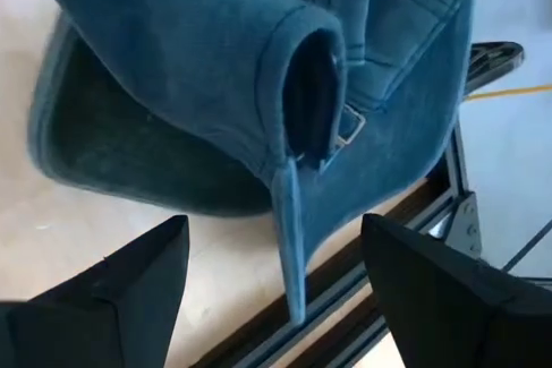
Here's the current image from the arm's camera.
Under 0.08 m from my fingertips to the blue hat? (yes/no)
Answer: Yes.
